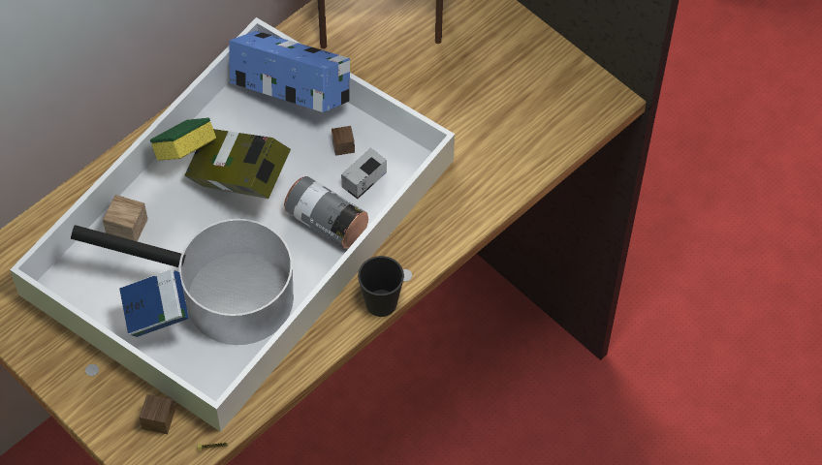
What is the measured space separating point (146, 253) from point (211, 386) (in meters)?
0.22

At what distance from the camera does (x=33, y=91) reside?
9.842 ft

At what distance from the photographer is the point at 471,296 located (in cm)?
390.6

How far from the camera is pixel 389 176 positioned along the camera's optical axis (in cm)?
298.9

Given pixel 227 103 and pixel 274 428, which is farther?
pixel 274 428

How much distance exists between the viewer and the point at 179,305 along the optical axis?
8.988ft

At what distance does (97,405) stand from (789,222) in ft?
5.92

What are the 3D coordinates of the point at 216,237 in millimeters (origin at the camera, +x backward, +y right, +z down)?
(-2856, -298, 8)

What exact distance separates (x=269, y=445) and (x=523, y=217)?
0.68 m

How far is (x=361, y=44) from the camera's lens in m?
3.13

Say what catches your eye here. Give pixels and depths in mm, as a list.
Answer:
- box (238, 164): 2864 mm
- can (326, 211): 2878 mm

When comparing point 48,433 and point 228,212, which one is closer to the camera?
point 228,212

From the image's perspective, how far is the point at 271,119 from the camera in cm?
304.7

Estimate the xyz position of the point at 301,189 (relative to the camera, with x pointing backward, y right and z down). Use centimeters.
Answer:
(-289.6, -17.0, -6.7)

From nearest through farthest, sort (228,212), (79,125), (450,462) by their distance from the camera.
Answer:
(228,212)
(79,125)
(450,462)

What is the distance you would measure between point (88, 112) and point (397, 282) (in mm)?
677

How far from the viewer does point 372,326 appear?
9.336 ft

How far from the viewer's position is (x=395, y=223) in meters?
2.93
